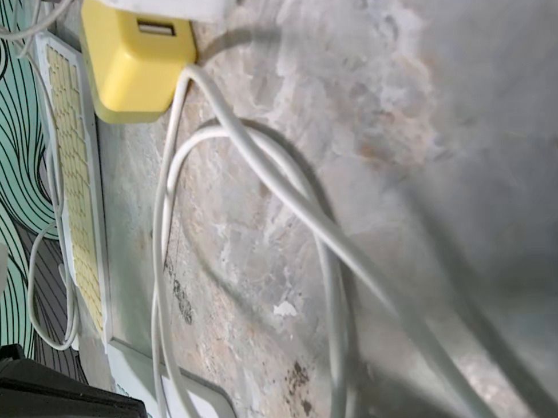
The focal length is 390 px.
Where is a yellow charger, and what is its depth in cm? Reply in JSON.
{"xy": [139, 48], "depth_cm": 12.0}
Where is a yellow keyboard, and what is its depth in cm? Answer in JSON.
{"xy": [66, 80], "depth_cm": 28.2}
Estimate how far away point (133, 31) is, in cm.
11.9
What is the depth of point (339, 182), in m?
0.09
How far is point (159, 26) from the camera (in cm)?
12.3
